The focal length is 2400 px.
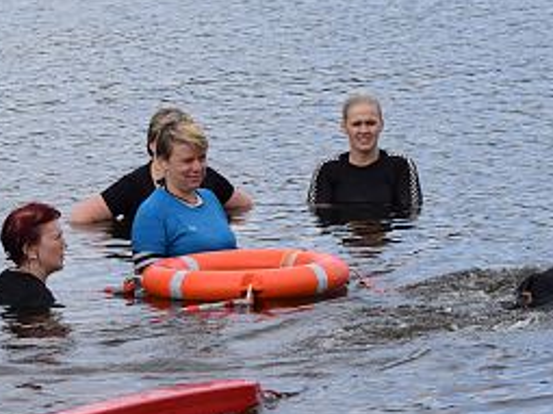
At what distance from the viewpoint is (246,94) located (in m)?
23.5

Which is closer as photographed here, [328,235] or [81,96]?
[328,235]

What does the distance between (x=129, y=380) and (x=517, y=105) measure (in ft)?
33.1

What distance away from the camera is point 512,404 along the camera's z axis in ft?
40.0

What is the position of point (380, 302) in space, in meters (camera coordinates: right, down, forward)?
(0.63, 0.58, 14.62)

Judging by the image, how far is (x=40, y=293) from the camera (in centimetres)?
1412

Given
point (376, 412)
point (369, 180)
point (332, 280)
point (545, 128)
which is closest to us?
point (376, 412)

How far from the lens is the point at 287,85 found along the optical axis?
944 inches

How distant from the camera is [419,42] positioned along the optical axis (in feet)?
86.7

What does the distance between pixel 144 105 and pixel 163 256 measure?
8.07 metres

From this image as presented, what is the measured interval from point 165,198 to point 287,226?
238 centimetres

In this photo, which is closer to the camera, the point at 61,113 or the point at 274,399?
the point at 274,399

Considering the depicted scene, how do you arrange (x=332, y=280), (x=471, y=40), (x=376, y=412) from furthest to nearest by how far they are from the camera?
1. (x=471, y=40)
2. (x=332, y=280)
3. (x=376, y=412)

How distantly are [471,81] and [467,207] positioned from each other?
611cm

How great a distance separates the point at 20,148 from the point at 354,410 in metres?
9.36

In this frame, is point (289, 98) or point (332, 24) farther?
point (332, 24)

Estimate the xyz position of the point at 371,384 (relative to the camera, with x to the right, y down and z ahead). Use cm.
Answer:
(51, 94, 1269)

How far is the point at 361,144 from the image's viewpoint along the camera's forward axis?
56.5 ft

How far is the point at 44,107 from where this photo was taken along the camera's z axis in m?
23.3

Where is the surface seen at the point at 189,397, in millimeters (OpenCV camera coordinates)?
(-428, 941, 11800)

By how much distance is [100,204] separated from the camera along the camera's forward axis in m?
17.2

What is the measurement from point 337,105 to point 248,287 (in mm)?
8587

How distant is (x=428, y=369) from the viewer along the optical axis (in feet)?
42.4
